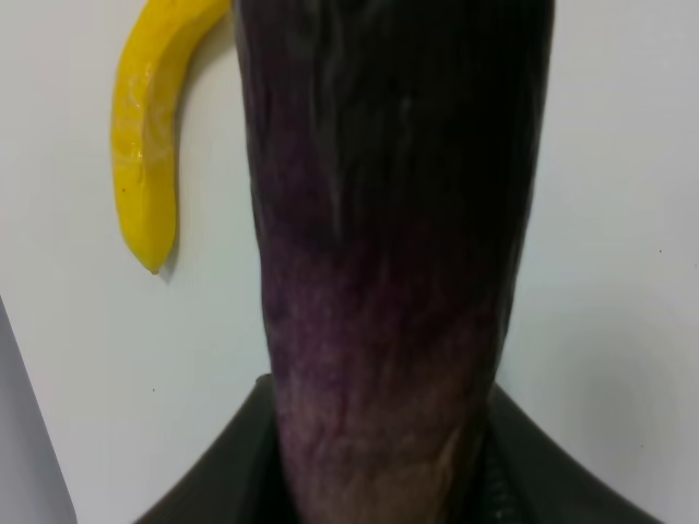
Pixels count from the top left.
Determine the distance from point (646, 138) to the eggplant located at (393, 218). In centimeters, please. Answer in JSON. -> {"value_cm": 24.0}
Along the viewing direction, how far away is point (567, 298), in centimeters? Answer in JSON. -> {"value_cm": 29.6}
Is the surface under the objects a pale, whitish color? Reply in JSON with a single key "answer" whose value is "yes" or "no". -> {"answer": "yes"}
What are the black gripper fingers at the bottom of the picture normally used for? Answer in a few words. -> Gripping and holding objects
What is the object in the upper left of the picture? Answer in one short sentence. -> It is a yellow banana.
